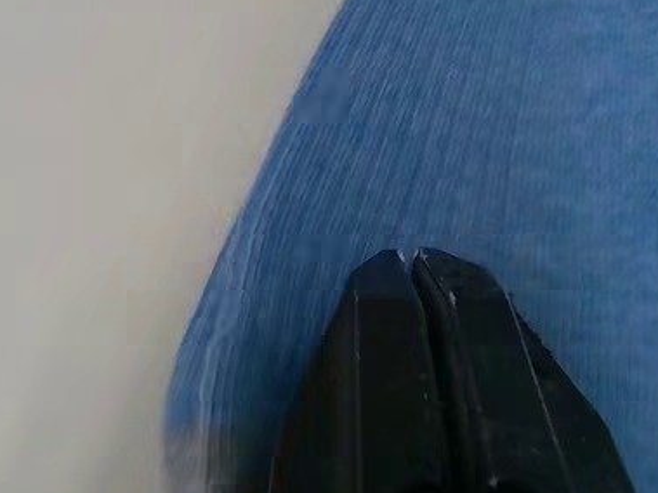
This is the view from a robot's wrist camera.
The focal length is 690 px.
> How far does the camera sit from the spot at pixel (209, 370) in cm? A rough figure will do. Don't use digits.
eight centimetres
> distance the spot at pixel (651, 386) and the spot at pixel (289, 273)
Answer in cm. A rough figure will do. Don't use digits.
five centimetres
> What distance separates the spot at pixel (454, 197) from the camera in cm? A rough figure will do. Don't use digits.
ten centimetres
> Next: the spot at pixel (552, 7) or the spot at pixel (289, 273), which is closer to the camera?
the spot at pixel (289, 273)
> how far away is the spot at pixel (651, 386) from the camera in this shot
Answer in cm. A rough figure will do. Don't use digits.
nine centimetres
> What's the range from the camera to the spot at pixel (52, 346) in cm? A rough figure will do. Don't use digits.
eleven centimetres
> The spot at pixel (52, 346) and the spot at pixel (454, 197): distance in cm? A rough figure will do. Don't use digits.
seven centimetres
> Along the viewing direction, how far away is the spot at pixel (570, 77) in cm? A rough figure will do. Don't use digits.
eleven centimetres
